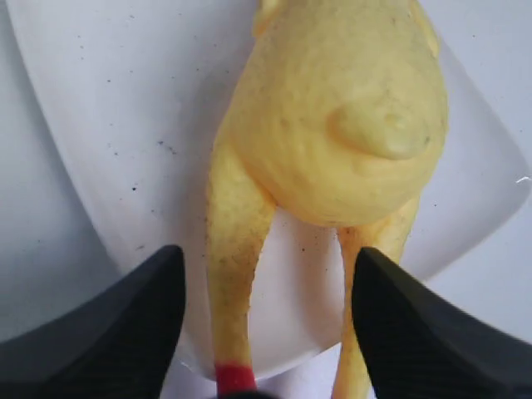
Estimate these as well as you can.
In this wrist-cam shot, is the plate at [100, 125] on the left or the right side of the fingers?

Left, I think.

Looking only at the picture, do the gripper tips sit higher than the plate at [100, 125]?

No.

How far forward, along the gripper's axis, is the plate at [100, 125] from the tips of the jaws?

About 3.2 in, forward only.

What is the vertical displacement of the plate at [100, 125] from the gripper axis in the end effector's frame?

1.3 in up in the tool frame.

